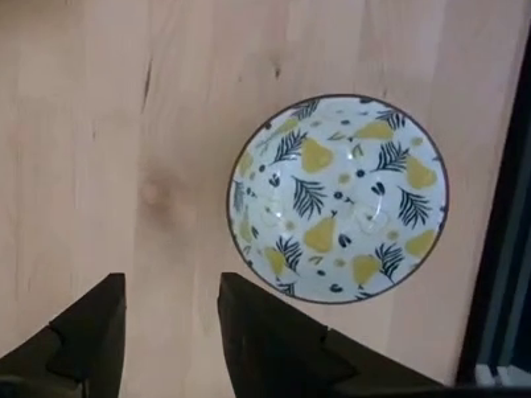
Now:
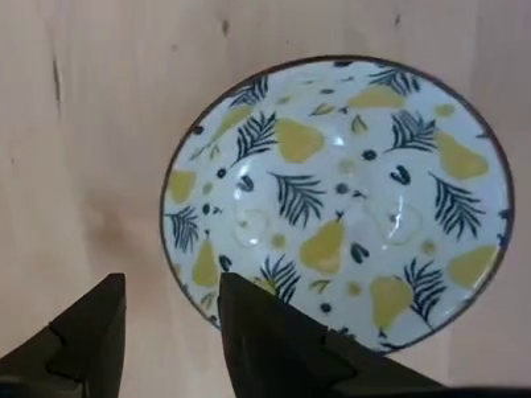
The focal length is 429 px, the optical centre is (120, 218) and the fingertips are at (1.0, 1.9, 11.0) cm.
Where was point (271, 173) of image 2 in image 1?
[293, 177]
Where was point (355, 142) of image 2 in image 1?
[353, 163]
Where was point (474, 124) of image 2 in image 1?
[432, 151]
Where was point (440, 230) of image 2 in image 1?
[401, 224]
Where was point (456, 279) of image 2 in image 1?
[410, 252]
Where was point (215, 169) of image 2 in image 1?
[259, 164]
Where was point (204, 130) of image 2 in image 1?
[270, 128]
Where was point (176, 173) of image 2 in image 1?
[247, 154]
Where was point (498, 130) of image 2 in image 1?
[444, 156]
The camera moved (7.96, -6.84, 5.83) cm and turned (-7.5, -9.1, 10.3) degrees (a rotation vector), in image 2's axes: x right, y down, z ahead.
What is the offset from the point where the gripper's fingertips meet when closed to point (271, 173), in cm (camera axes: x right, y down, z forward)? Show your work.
Match in image 1: (293, 177)
Lens distortion: small
With the camera's turn undone = (293, 177) rotated by (7.5, 9.1, -10.3) degrees = (367, 73)
Parallax in y = 73 - 173 = -100 px
Pixels from centre = 73 - 218 = -145 px
Depth = (focal length · move down - pixels from centre · move ahead) / parallax = (429 · (-6.84) - (-145) · 5.83) / (-100) = (-2934.36 - (-845.35)) / (-100) = -2089.01 / (-100) = 20.9 cm
Right of the camera = (x - centre x) · depth / focal length = (271 - 120) · 20.9 / 429 = 7.4 cm
Down from the camera = (y - centre y) · depth / focal length = (173 - 218) · 20.9 / 429 = -2.2 cm
Offset = (right, down, depth) - fingertips = (7.4, -2.2, 20.9) - (1.0, 1.9, 11.0) = (6.4, -4.1, 9.9) cm
Is that point where the fingertips would close? no
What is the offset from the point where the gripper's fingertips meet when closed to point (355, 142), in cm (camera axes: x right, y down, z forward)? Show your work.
Match in image 1: (353, 163)
Lens distortion: small
With the camera's turn undone = (353, 163) rotated by (7.5, 9.1, -10.3) degrees = (439, 41)
Parallax in y = 41 - 142 = -101 px
Pixels from centre = 41 - 218 = -177 px
Depth = (focal length · move down - pixels from centre · move ahead) / parallax = (429 · (-6.84) - (-177) · 5.83) / (-101) = (-2934.36 - (-1031.91)) / (-101) = -1902.45 / (-101) = 18.8 cm
Right of the camera = (x - centre x) · depth / focal length = (355 - 120) · 18.8 / 429 = 10.3 cm
Down from the camera = (y - centre y) · depth / focal length = (142 - 218) · 18.8 / 429 = -3.3 cm
Offset = (right, down, depth) - fingertips = (10.3, -3.3, 18.8) - (1.0, 1.9, 11.0) = (9.3, -5.2, 7.8) cm
Is that point where the fingertips would close? no
